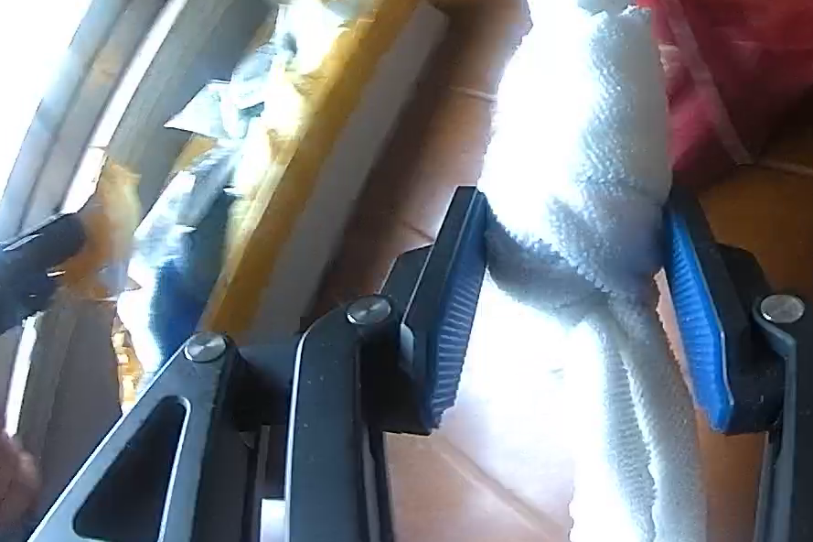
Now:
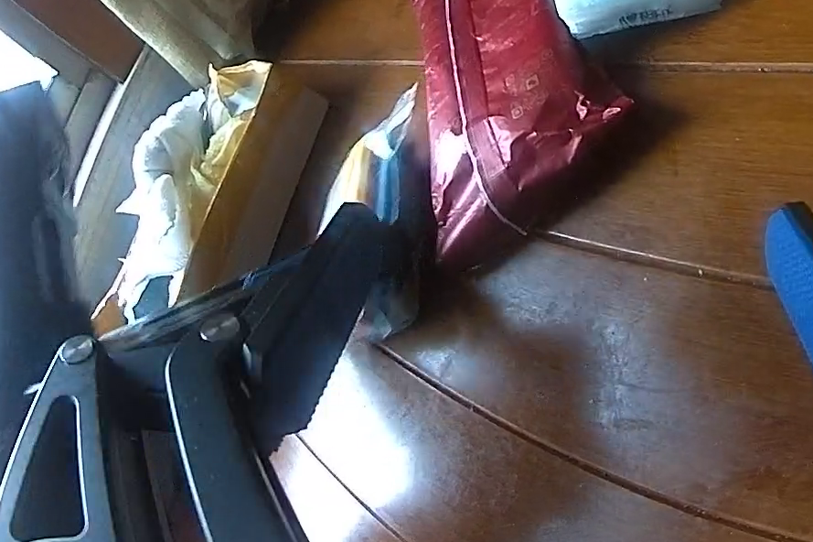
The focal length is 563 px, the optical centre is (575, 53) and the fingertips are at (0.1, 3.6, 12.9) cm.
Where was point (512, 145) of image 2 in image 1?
[756, 54]
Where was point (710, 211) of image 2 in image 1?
out of view
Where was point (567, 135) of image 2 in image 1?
out of view
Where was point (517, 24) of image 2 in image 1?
out of view
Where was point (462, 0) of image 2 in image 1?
out of view
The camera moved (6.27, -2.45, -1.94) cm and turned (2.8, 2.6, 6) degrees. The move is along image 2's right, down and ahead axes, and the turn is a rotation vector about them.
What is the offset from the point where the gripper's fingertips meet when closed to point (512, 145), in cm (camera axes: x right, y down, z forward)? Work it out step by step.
Match in image 1: (756, 54)
Lens distortion: small
Without the rotation = (756, 54) rotated by (-2.8, -2.6, -6) degrees = (729, 64)
Disparity in x = 729 - 512 = 217 px
Pixels from centre = 729 - 575 = 154 px
Depth = (focal length · move right - pixels from centre · move ahead) / disparity = (563 · 6.27 - 154 · (-1.94)) / 217 = (3530.01 - (-298.76)) / 217 = 3828.77 / 217 = 17.6 cm
Right of the camera = (x - centre x) · depth / focal length = (512 - 575) · 17.6 / 563 = -2.0 cm
Down from the camera = (y - centre y) · depth / focal length = (145 - 53) · 17.6 / 563 = 2.9 cm
Offset = (right, down, depth) - fingertips = (-2.0, 2.9, 17.6) - (0.1, 3.6, 12.9) = (-2.1, -0.7, 4.7) cm
Between the fingers? no
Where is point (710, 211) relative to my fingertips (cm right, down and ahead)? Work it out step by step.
Match in image 1: out of view, so can't triangulate
Estimated depth ≈ 15.1 cm
Right of the camera ≈ 3.8 cm
Down from the camera ≈ 4.4 cm
Offset = (right, down, depth) - fingertips = (3.8, 4.4, 15.1) - (0.1, 3.6, 12.9) = (3.7, 0.8, 2.2) cm
Between the fingers? no
